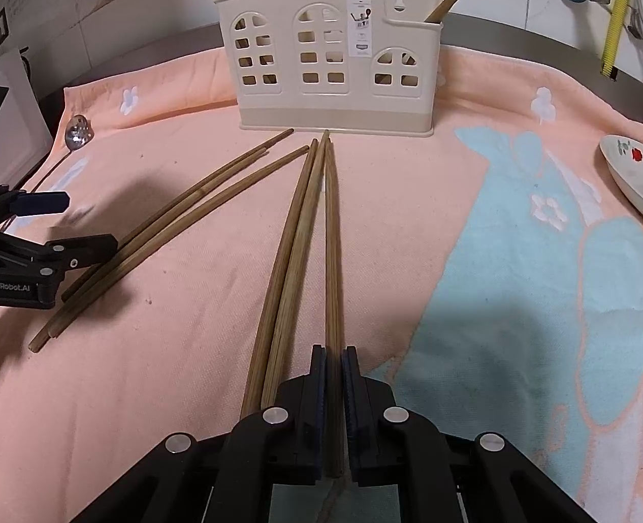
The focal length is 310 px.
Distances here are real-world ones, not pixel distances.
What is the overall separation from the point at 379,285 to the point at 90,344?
16.5 centimetres

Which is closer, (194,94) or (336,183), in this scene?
(336,183)

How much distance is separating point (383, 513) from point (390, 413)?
5.1 cm

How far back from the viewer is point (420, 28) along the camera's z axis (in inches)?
7.24

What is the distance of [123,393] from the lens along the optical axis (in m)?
0.12

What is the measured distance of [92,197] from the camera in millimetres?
247

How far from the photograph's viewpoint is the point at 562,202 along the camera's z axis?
0.19 m

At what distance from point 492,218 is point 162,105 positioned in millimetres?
415

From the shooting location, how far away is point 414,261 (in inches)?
6.32

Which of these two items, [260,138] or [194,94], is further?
[194,94]

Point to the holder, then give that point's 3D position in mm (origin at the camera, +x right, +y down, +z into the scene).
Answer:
[331,79], at (7, -155, 234)

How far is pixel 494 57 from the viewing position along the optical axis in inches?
9.93

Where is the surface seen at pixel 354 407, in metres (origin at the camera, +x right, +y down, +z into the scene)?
(0.009, 0.040, 0.079)

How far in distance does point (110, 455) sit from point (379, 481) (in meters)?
0.12

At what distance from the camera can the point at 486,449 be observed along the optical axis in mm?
56

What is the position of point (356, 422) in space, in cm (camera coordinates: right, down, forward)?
(0.9, 4.1, 7.3)

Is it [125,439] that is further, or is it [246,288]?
[246,288]

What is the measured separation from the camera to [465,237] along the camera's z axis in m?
0.17
